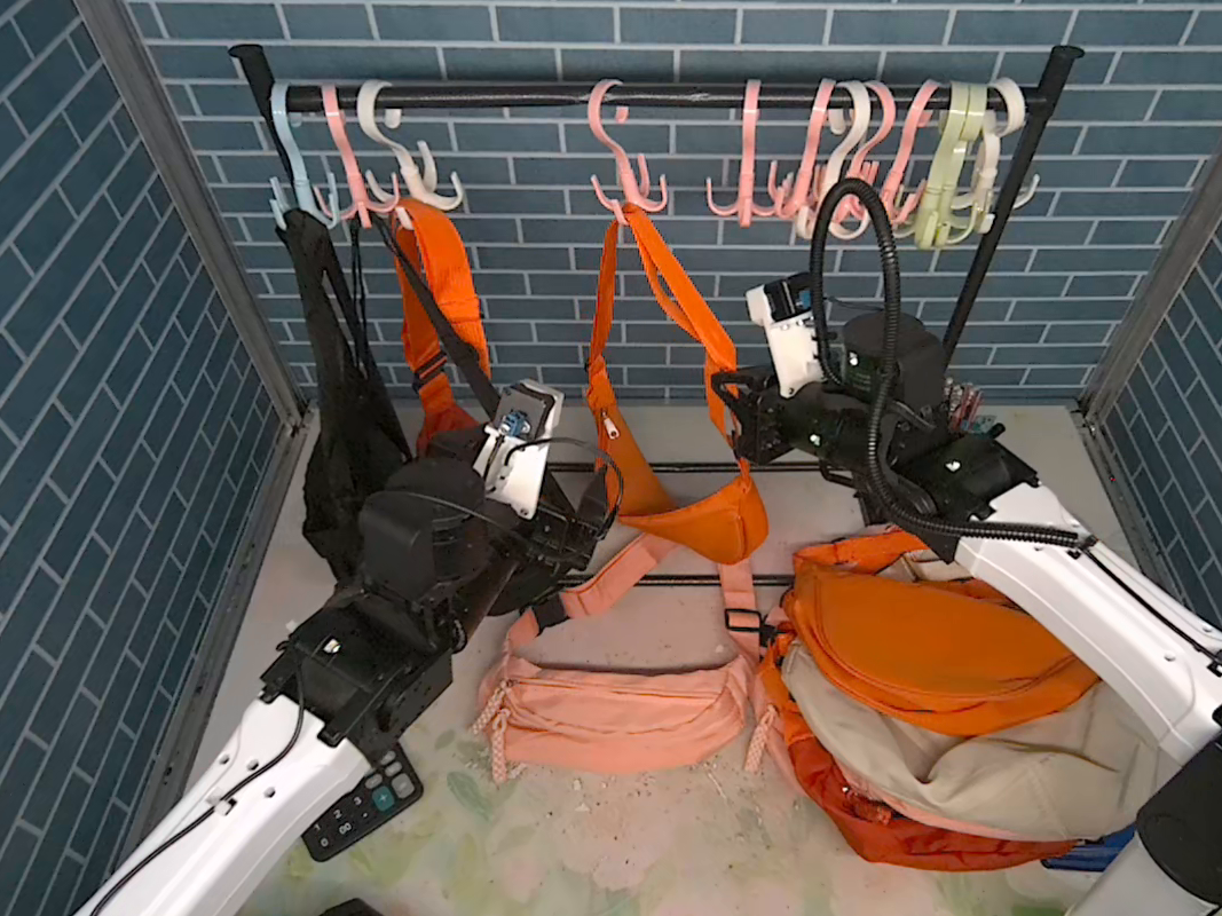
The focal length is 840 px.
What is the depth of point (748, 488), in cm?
82.0
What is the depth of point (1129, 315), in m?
1.15
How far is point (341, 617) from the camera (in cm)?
51.2
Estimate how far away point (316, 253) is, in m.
0.71
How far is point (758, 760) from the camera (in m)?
0.89
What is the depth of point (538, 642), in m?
0.98
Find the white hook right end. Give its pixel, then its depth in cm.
(1006, 104), 65.6 cm
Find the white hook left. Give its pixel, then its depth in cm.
(411, 183), 72.6 cm
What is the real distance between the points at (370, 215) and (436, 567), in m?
0.36
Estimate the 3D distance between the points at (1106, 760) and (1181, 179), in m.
0.71
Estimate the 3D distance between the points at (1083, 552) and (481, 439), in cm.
43.1
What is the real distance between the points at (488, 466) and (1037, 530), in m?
0.38
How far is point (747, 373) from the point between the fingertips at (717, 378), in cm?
5.9
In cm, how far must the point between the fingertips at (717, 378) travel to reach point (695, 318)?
6.2
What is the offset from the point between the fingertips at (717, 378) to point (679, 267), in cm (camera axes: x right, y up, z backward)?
-3.5, 9.2, 3.5
